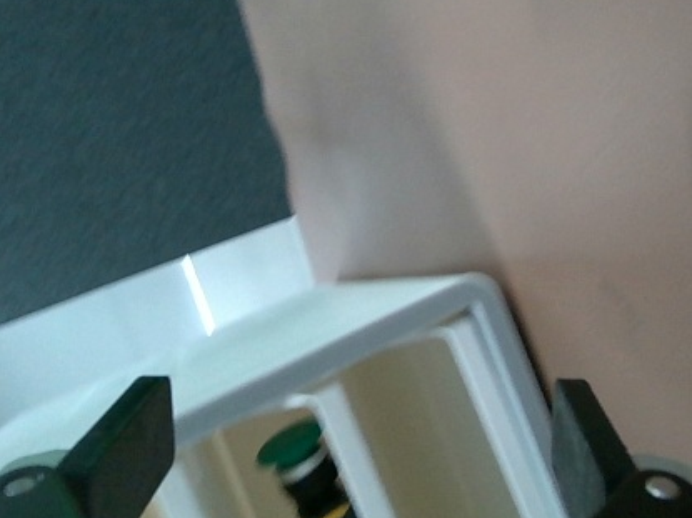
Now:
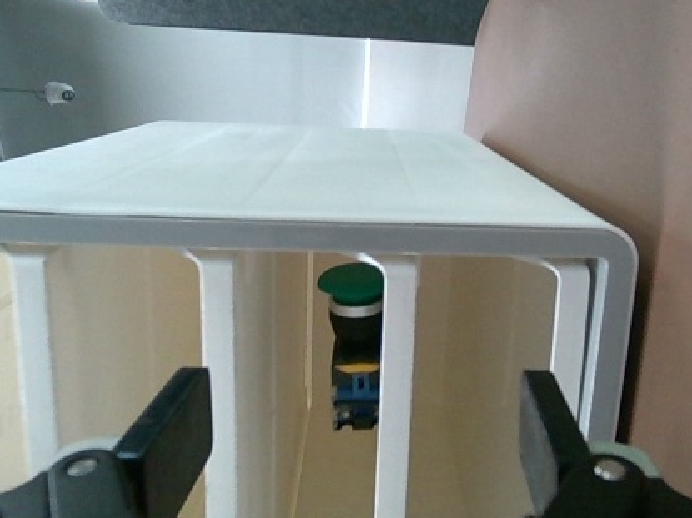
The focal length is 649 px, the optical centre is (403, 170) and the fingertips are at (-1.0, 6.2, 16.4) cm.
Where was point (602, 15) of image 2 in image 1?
[384, 133]
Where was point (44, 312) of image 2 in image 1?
out of view
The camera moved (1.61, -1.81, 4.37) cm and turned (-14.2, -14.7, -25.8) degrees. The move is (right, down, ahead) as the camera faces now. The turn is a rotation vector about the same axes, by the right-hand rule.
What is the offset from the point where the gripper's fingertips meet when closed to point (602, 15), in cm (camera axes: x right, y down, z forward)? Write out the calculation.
Same point in image 1: (384, 133)
Lens distortion: small
Without the rotation = (384, 133) rotated by (14.2, 14.7, 25.8) degrees = (609, 1)
Disparity in y = 1 - 15 = -14 px
Pixels from centre = 1 - 170 = -169 px
Depth = (focal length * move down - pixels from centre * move ahead) / disparity = (649 * (-1.81) - (-169) * 4.37) / (-14) = (-1174.69 - (-738.53)) / (-14) = -436.16 / (-14) = 31.2 cm
Right of the camera = (x - centre x) * depth / focal length = (602 - 403) * 31.2 / 649 = 9.6 cm
Down from the camera = (y - centre y) * depth / focal length = (15 - 170) * 31.2 / 649 = -7.5 cm
Offset = (right, down, depth) - fingertips = (9.6, -7.5, 31.2) - (-1.0, 6.2, 16.4) = (10.6, -13.7, 14.8) cm
Between the fingers? no
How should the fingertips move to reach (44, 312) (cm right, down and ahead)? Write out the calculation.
Same point in image 1: out of view, so can't triangulate
Depth: about 23.1 cm
Right of the camera = (x - centre x) * depth / focal length = (44 - 403) * 23.1 / 649 = -12.8 cm
Down from the camera = (y - centre y) * depth / focal length = (312 - 170) * 23.1 / 649 = 5.1 cm
Offset = (right, down, depth) - fingertips = (-12.8, 5.1, 23.1) - (-1.0, 6.2, 16.4) = (-11.8, -1.1, 6.7) cm
Between the fingers? no
